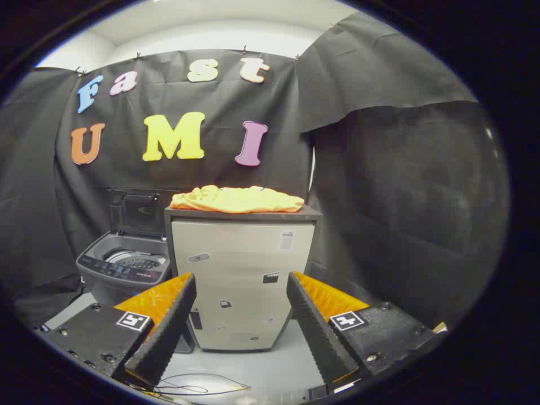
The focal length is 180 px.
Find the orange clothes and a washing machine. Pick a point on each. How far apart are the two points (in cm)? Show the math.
Orange clothes: at (236, 198), depth ≈ 50.5 cm
Washing machine: at (126, 267), depth ≈ 45.3 cm
Gap in the image plane ≈ 43.1 cm
Depth gap = 50.5 - 45.3 = 5.2 cm
Distance = √(gap in the image plane² + depth gap²) = √(43.1² + 5.2²) = 43.4 cm
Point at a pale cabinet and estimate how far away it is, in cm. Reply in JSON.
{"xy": [242, 282], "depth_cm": 44.4}
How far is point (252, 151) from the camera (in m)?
0.992
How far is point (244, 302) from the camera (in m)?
0.466
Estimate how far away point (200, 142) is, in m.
0.934
